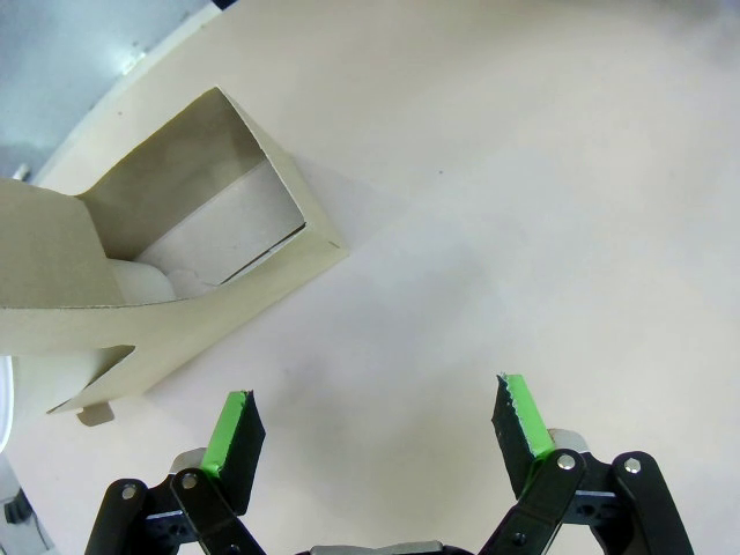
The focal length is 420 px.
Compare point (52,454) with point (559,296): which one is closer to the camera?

Point (559,296).

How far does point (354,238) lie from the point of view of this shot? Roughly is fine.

245 millimetres.

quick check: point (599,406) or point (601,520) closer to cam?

Point (601,520).

